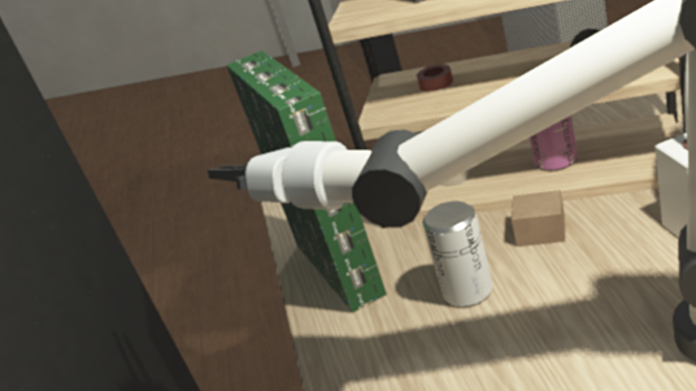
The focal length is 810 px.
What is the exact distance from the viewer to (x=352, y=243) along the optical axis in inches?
40.08

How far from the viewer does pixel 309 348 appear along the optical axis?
102.5 centimetres

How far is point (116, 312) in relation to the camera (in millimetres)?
1211

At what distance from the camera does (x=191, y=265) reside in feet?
8.909

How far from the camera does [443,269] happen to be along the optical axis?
97.9cm

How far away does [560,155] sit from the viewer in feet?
3.801

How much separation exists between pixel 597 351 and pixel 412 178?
0.316 m

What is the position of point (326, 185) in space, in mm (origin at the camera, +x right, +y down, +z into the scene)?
(-21, -10, 806)

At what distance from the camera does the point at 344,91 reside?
43.17 inches

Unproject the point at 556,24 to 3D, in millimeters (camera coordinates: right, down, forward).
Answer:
(628, -518, 2397)

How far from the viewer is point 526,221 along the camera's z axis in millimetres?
1050

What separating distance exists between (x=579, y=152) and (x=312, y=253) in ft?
1.415

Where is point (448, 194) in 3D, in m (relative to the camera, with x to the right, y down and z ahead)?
(0.151, -0.002, 1.207)

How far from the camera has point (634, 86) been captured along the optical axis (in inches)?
40.22

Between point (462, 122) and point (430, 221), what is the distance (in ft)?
0.840

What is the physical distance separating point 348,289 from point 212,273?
166.0cm
